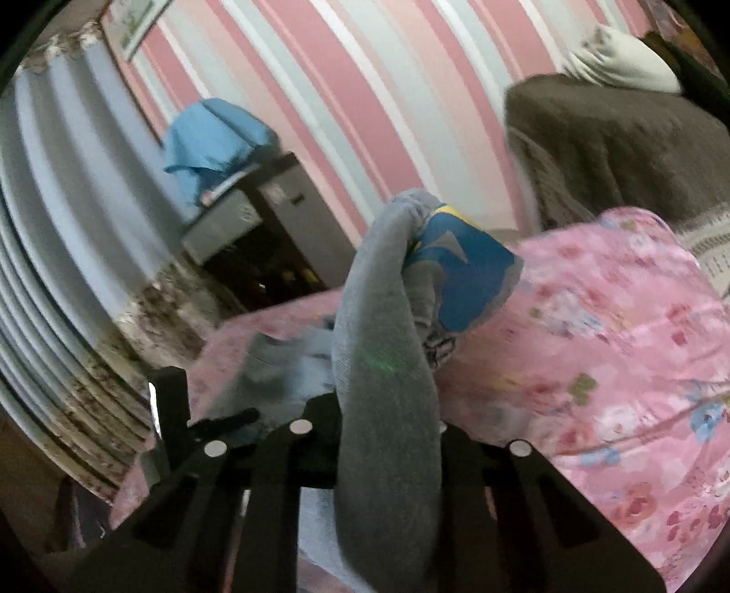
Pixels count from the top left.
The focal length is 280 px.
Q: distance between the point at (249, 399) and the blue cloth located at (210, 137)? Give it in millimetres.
approx. 700 mm

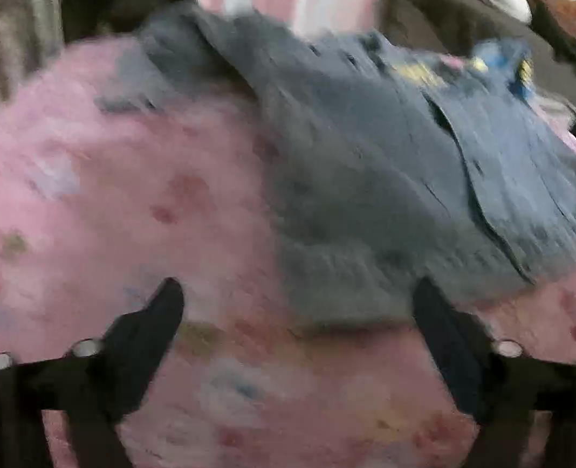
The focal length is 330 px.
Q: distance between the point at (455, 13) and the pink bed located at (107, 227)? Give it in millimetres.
approx. 905 mm

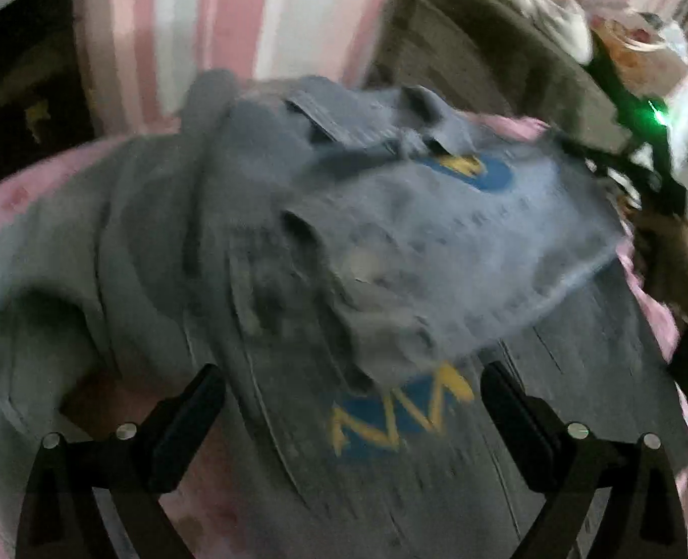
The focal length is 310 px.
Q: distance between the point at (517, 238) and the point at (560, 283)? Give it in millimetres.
approx. 61 mm

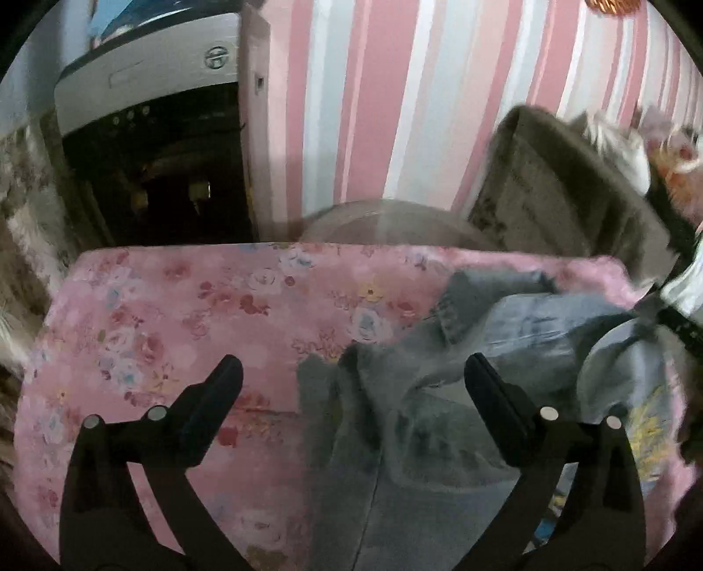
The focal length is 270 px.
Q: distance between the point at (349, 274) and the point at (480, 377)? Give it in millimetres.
approx. 201 mm

